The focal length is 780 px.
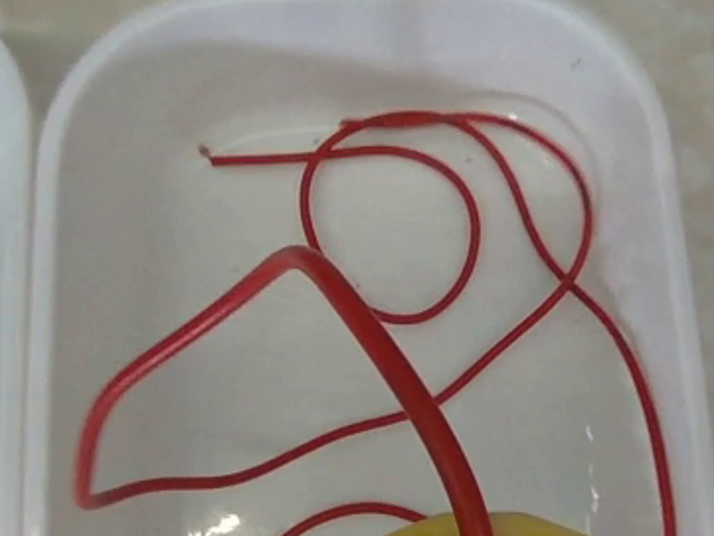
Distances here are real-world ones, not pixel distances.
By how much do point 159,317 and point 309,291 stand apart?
47 millimetres

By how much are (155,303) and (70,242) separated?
5.0cm

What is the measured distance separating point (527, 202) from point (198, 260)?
0.110m

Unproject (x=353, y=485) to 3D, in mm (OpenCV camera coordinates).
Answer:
(-1, 68, 246)

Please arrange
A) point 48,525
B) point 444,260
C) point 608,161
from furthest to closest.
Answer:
point 444,260 → point 608,161 → point 48,525

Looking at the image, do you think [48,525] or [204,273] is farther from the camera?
[204,273]

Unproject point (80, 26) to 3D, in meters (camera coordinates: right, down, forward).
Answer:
(-0.096, -0.084, 0.286)

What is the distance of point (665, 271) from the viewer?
20.6 centimetres

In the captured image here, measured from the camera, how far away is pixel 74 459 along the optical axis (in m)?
0.200

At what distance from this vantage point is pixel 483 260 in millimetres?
258

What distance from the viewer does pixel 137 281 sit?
241 millimetres

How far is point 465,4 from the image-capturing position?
0.213 m

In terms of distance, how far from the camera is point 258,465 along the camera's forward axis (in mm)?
248

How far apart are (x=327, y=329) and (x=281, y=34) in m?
0.092

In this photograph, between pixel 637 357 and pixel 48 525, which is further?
pixel 637 357

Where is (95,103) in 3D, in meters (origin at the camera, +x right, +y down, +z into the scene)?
(-0.066, -0.042, 0.211)

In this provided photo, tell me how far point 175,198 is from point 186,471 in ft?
0.279

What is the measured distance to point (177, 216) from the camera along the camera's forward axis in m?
0.259

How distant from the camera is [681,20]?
27.6 centimetres

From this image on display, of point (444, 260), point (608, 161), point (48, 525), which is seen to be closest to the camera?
point (48, 525)

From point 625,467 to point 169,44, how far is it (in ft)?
0.607

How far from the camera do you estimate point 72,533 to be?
0.197 meters
